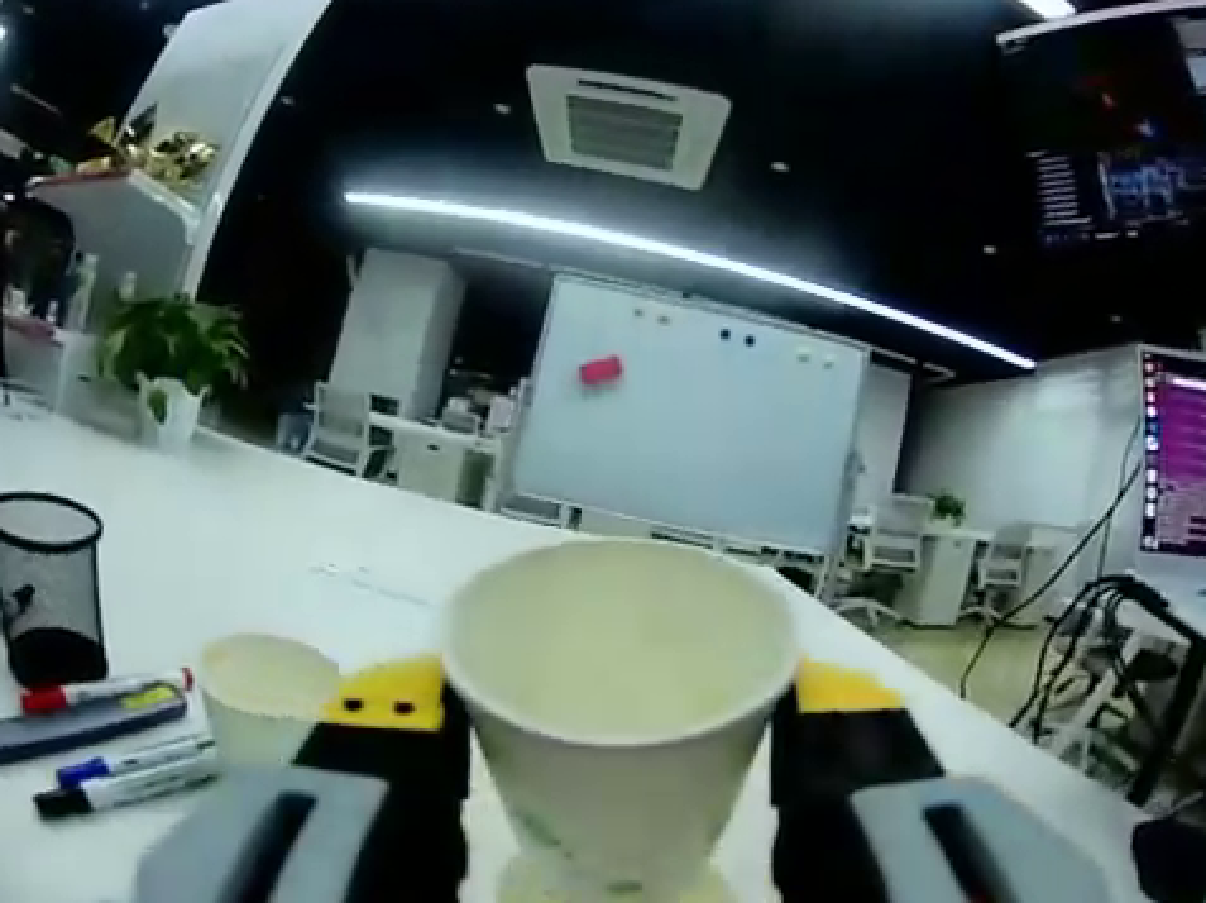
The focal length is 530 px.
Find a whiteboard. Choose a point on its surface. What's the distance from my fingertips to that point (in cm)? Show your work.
Where the fingertips would meet: at (668, 623), depth ≈ 12.8 cm
Whiteboard: at (721, 431), depth ≈ 135.2 cm
Forward = object depth - fingertip depth = 135.2 - 12.8 = 122.4 cm
Right of the fingertips ≈ 23.8 cm
Down from the fingertips ≈ 0.9 cm
Distance = √(forward² + right² + down²) = √(122.4² + 23.8² + 0.9²) = 124.7 cm
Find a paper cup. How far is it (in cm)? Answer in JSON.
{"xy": [620, 669], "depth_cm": 12.7}
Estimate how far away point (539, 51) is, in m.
2.052
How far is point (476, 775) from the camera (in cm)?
25.4
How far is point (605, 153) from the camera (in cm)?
268.7
